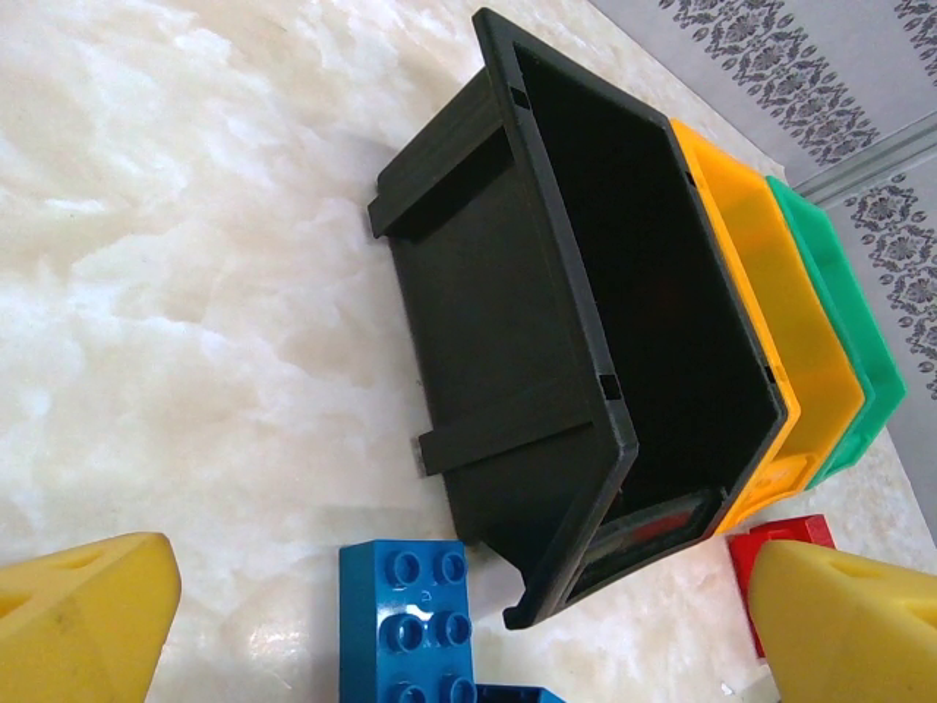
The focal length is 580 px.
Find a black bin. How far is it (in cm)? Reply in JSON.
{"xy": [606, 406], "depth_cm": 14.1}
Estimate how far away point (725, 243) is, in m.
0.241
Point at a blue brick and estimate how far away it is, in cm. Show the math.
Position in the image: (404, 626)
Edges: (340, 621), (470, 621)
Apparent size = 470 − 340 = 130 px
True size ≈ 3.6 cm
Distance from the camera = focal length × true size / apparent size = 580 × 3.6 / 130 = 16.1 cm
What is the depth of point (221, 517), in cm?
14.9
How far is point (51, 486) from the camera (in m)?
0.128
